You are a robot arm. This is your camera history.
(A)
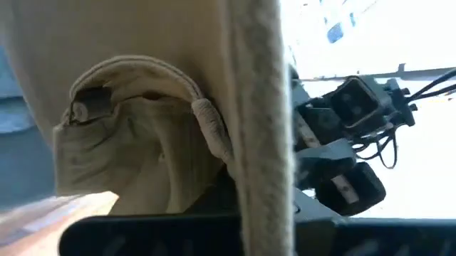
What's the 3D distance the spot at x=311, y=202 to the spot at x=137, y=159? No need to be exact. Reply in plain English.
A straight line from the spot at x=311, y=202 to the spot at x=137, y=159 would be 4 inches long.

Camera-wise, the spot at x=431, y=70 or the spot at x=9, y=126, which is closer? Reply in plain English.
In the comparison between the spot at x=431, y=70 and the spot at x=9, y=126, the closer to the camera is the spot at x=9, y=126.

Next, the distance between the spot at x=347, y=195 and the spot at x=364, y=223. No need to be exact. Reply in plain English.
The distance separating the spot at x=347, y=195 and the spot at x=364, y=223 is roughly 9 inches.

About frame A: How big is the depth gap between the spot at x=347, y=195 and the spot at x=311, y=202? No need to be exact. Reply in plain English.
The depth of the spot at x=347, y=195 minus the depth of the spot at x=311, y=202 comes out to 7 inches.

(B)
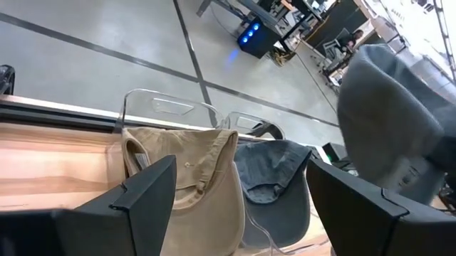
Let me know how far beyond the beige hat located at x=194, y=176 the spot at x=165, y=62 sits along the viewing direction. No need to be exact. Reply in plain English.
The range offset of the spot at x=165, y=62 beyond the beige hat located at x=194, y=176 is 72 inches.

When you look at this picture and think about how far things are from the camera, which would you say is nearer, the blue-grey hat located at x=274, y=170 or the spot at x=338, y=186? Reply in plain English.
Measured from the camera, the closer of the blue-grey hat located at x=274, y=170 and the spot at x=338, y=186 is the spot at x=338, y=186.

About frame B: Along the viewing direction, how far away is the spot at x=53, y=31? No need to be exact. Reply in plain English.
The camera is separated from the spot at x=53, y=31 by 61 inches.

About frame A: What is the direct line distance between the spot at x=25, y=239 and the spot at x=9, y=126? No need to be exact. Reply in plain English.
The straight-line distance between the spot at x=25, y=239 and the spot at x=9, y=126 is 5 inches.

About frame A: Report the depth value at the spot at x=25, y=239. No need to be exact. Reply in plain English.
The z-distance from the camera to the spot at x=25, y=239 is 10 inches.

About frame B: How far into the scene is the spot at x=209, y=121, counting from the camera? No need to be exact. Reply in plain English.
The spot at x=209, y=121 is at a depth of 17 inches.

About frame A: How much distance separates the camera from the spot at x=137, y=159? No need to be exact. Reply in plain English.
The spot at x=137, y=159 appears at a camera distance of 5 inches.

